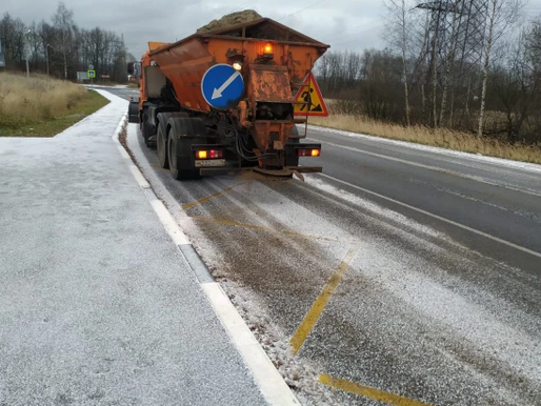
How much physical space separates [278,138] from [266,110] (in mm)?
495

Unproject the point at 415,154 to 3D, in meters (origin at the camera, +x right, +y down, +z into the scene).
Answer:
(4.76, -1.61, 14.19)

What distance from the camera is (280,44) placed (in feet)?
24.8

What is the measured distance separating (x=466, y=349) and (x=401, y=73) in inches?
1169

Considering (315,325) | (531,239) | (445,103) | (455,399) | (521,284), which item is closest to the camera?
(455,399)

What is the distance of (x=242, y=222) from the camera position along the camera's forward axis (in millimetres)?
5977

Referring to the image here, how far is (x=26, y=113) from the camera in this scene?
1898 centimetres

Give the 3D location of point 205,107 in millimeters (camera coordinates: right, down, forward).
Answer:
(-1215, -1790, 8166)

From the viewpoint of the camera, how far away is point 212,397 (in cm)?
247

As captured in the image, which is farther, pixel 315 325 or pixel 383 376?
pixel 315 325

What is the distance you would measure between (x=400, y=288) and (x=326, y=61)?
7855 centimetres

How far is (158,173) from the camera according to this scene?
919 centimetres

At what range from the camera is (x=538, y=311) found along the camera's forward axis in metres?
3.79

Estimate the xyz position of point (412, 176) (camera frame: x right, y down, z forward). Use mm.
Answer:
(3283, -622, 9990)

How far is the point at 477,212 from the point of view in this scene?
7035 mm

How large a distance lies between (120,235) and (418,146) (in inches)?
550

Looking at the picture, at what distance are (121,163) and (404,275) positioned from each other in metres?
7.34

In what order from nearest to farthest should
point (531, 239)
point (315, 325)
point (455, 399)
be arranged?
point (455, 399) → point (315, 325) → point (531, 239)

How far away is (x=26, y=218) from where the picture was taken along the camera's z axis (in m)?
5.60

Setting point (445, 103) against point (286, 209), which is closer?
point (286, 209)

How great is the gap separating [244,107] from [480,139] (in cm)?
1499

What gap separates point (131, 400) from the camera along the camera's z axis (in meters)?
2.42

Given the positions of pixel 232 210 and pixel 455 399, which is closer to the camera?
pixel 455 399
